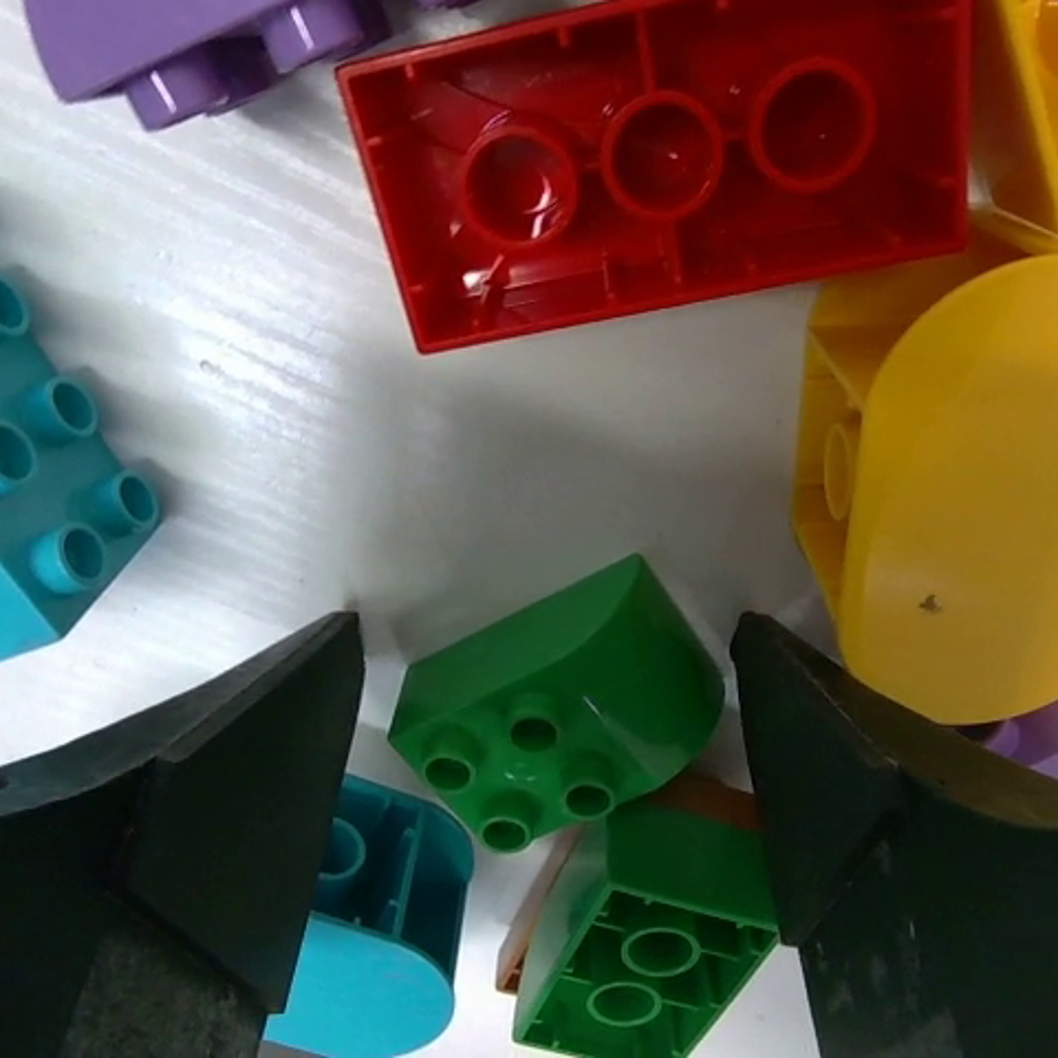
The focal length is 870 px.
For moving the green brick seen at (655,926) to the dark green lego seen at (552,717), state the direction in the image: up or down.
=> Up
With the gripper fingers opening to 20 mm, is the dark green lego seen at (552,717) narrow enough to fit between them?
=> Nope
